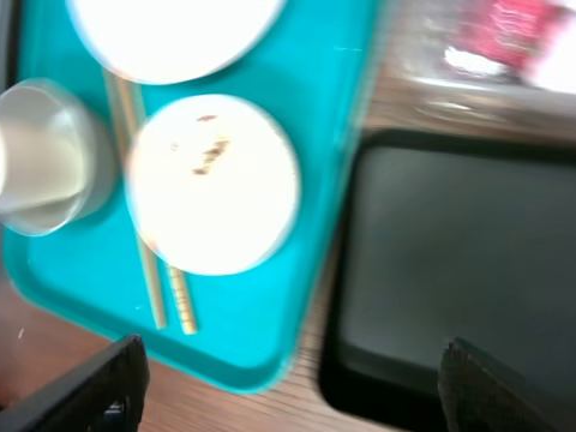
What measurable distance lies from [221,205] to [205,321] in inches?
4.07

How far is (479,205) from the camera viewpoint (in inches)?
9.81

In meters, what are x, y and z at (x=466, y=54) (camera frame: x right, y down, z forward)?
(0.103, -0.093, 0.222)

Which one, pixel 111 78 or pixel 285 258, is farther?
pixel 111 78

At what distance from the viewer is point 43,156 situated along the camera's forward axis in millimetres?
294

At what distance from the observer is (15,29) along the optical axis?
0.341 m

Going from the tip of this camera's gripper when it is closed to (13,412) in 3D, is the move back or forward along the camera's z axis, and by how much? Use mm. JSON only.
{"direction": "back", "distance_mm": 35}

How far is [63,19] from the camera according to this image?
345 millimetres

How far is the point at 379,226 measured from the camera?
271 millimetres

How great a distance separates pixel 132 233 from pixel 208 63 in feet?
0.524

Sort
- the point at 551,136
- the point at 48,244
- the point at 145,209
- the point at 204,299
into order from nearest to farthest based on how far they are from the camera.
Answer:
the point at 551,136 < the point at 145,209 < the point at 204,299 < the point at 48,244

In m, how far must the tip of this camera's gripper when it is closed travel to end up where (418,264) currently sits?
0.193

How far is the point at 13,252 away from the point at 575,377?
47.2cm

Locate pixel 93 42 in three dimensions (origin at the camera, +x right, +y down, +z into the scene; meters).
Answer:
(-0.156, -0.139, 0.310)

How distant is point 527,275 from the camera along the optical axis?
24.4cm

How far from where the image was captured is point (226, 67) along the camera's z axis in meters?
0.299

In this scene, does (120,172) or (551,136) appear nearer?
(551,136)

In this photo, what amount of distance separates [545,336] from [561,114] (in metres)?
0.137

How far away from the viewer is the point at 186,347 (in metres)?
0.333

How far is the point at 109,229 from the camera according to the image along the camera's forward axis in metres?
0.351

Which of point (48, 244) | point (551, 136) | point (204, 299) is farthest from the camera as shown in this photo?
point (48, 244)

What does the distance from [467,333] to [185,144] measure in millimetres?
236

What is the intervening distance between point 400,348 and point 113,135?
0.287 meters

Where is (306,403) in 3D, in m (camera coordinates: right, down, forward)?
(0.015, 0.149, 0.307)

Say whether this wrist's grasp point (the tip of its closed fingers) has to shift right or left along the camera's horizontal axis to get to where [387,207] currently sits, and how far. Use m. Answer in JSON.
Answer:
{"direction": "right", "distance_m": 0.068}

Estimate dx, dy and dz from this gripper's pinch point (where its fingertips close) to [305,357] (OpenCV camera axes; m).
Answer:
(0.013, 0.075, 0.208)

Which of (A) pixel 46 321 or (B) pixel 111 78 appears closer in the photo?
(B) pixel 111 78
